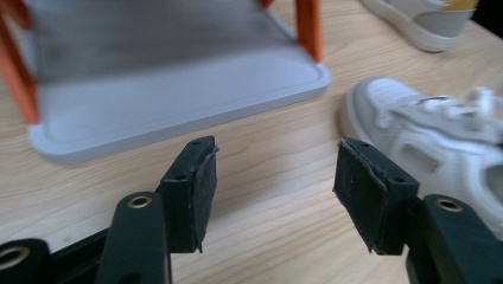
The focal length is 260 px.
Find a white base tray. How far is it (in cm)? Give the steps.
Pixel: (154, 69)
Edges: (37, 81), (329, 81)
Size in pixels = 329 − 37 = 292 px
True size ≈ 23.6 cm
Depth = focal length × true size / size in pixels = 260 × 23.6 / 292 = 21.0 cm
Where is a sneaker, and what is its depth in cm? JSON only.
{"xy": [437, 133], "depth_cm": 15.8}
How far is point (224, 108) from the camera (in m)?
0.201
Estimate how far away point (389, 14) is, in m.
0.350
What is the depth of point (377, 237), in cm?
7.6
